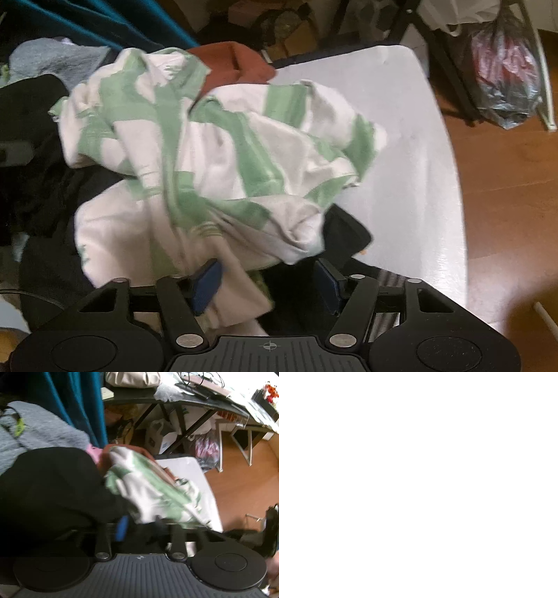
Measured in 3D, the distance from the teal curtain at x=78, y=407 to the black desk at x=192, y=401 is three hundred ninety-eight millimetres.
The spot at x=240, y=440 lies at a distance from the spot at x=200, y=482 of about one thousand eight hundred fourteen millimetres.
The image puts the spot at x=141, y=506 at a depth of one hundred eighty-eight millimetres.
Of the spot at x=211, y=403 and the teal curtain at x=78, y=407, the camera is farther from the spot at x=211, y=403.
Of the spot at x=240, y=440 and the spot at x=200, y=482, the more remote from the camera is the spot at x=240, y=440.
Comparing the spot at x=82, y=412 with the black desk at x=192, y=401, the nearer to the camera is the spot at x=82, y=412.
